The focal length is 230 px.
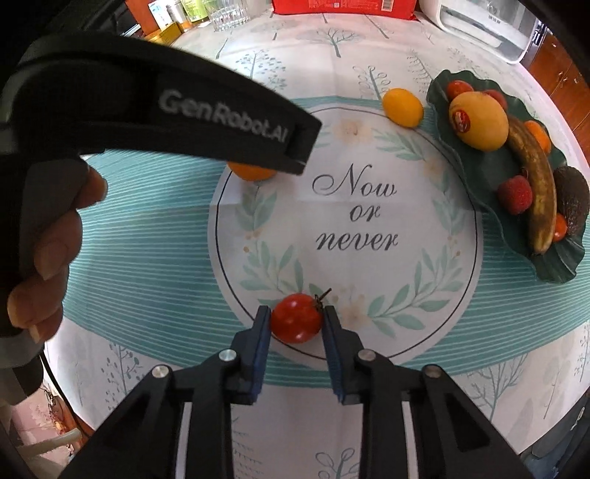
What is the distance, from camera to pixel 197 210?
0.514ft

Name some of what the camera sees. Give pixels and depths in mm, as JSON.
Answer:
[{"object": "red cherry tomato", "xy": [295, 317], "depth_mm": 111}]

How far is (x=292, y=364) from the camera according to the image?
126mm

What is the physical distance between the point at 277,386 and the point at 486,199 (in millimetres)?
185

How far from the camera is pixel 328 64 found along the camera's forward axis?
184mm

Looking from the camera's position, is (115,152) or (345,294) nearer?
(345,294)

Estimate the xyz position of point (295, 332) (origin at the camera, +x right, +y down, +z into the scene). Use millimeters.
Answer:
(0, 41, 111)

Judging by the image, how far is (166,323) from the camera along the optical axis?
141mm

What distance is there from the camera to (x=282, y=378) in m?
0.125

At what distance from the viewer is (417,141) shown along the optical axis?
15.0 centimetres

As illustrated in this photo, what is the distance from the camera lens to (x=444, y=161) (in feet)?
0.470

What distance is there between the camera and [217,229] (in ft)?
0.496

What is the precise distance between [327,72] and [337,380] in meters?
0.263

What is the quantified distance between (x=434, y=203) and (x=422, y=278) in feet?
0.183

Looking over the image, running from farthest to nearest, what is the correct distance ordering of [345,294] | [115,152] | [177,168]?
[115,152], [177,168], [345,294]

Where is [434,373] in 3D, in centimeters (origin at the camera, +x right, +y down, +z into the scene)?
(5.1, 4.4, 6.3)

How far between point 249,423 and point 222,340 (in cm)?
6.3
